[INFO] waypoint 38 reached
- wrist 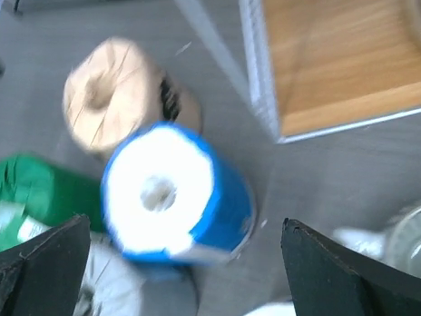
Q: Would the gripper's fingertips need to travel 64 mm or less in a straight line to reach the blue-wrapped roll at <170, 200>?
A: No
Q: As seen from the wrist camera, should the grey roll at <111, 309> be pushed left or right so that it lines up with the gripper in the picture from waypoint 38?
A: Right
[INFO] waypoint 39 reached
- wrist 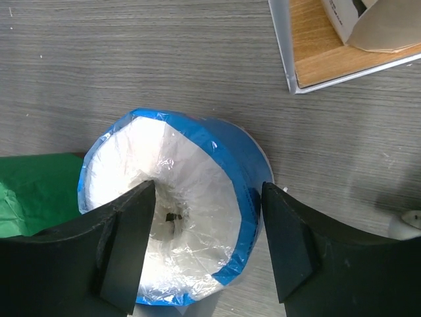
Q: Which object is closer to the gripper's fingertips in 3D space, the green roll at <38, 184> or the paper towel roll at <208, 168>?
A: The paper towel roll
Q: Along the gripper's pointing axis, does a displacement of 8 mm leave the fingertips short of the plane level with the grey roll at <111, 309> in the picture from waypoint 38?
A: Yes
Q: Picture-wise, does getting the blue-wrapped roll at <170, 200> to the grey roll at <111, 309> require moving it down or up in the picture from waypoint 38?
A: Down
